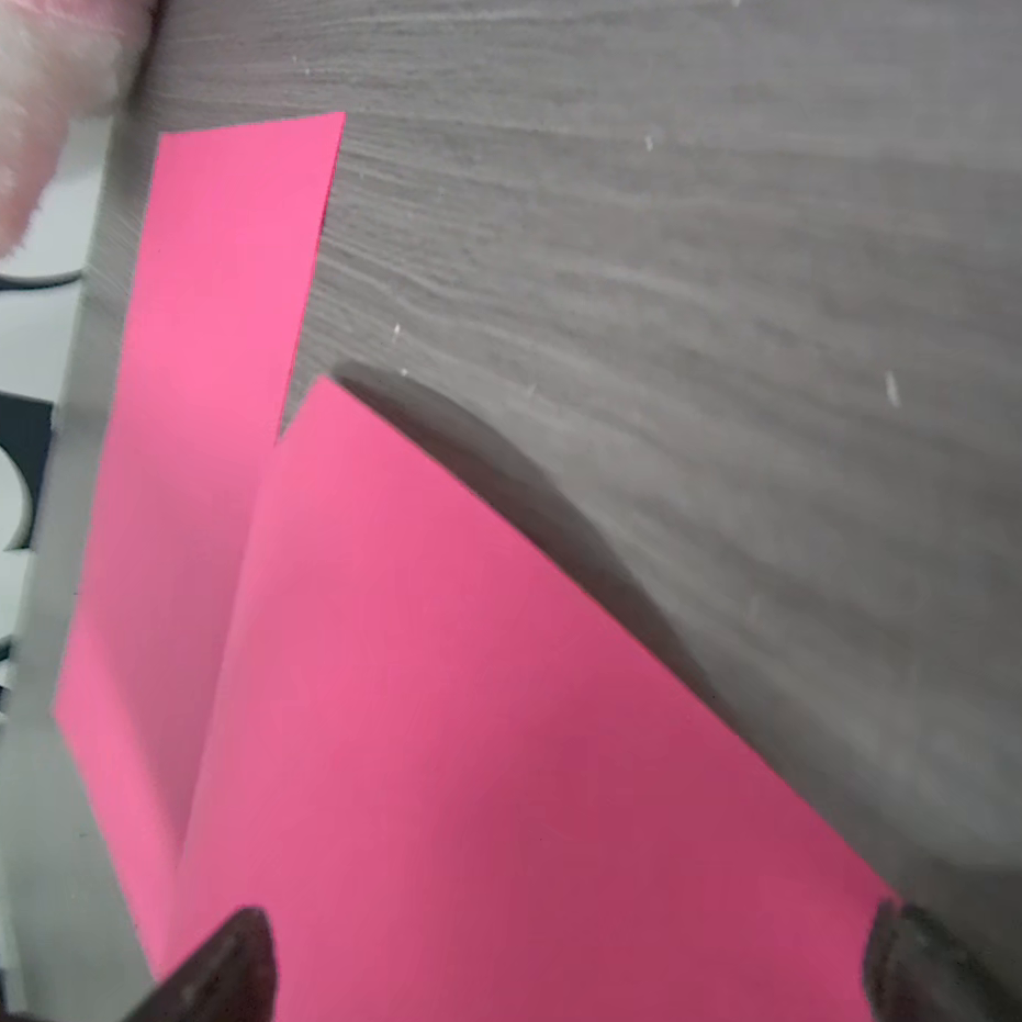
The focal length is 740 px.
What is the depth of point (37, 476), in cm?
54.2
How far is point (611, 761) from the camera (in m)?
0.129
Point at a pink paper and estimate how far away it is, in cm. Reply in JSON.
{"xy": [242, 183], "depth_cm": 28.2}
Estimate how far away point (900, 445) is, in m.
0.101
